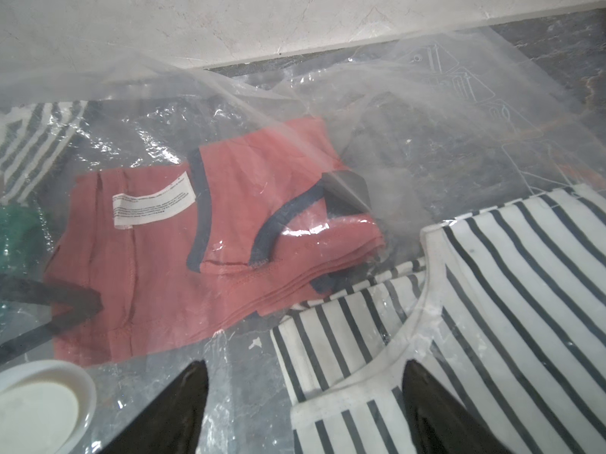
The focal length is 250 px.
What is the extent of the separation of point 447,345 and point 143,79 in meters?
0.530

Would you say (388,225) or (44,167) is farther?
(44,167)

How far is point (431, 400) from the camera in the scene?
7.6cm

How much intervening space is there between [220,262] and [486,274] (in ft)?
0.710

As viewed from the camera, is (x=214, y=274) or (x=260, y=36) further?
(x=260, y=36)

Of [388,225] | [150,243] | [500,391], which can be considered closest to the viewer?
[500,391]

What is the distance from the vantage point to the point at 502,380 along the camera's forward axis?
6.34 inches

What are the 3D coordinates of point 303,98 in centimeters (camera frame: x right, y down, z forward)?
(0.1, -14.8, 31.5)

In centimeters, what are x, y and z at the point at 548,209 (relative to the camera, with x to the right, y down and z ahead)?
(19.7, -1.3, 19.7)

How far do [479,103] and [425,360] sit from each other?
240mm

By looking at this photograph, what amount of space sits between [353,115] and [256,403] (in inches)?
10.72

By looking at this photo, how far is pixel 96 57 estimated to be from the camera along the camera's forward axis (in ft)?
1.450

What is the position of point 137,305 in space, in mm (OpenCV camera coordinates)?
(-149, 66, 234)

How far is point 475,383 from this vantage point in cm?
16.3

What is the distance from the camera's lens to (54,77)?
0.489 m

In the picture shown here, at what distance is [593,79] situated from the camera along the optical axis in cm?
23.9

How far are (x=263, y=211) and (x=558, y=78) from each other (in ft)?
1.053

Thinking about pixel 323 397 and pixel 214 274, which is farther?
pixel 214 274

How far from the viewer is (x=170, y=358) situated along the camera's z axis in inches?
8.44

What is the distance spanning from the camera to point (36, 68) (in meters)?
0.477

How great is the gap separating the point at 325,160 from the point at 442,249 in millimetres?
132

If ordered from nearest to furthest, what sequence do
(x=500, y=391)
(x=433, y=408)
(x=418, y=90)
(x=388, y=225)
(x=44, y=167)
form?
(x=433, y=408)
(x=500, y=391)
(x=388, y=225)
(x=418, y=90)
(x=44, y=167)

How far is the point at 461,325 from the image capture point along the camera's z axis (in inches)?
7.03
